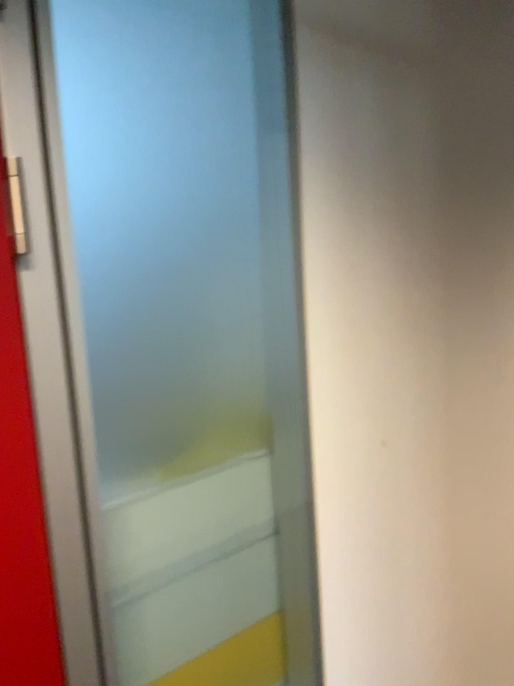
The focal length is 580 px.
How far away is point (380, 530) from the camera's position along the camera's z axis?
131cm

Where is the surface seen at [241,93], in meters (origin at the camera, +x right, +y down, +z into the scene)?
(-0.03, -0.45, 1.08)

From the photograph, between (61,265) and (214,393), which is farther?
(214,393)

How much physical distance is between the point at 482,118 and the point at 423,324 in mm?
595

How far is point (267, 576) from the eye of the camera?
4.04ft

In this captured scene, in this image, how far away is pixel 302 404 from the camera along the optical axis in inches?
45.6

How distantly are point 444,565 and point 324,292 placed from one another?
865 mm

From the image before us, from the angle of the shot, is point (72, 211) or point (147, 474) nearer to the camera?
point (72, 211)

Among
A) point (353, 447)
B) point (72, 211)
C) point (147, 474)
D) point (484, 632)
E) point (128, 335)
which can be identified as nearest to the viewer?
point (72, 211)

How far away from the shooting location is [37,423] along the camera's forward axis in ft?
2.57

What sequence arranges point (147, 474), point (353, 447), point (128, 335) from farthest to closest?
point (353, 447) > point (147, 474) > point (128, 335)

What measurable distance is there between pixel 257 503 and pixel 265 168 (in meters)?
0.66

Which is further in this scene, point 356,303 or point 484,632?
point 484,632

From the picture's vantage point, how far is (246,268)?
1110 millimetres

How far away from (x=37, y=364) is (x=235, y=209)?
1.62ft

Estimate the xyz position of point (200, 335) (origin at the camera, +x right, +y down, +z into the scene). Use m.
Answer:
(-0.10, 0.00, 1.07)

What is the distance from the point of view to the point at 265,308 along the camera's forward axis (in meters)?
1.14

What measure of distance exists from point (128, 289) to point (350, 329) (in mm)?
461

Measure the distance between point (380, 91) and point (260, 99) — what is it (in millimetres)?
285

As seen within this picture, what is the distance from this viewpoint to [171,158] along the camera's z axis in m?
1.02

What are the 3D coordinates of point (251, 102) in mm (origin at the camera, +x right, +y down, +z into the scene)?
(-8, -437, 1080)

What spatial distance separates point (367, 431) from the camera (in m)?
1.24

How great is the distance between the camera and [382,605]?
1.32 metres
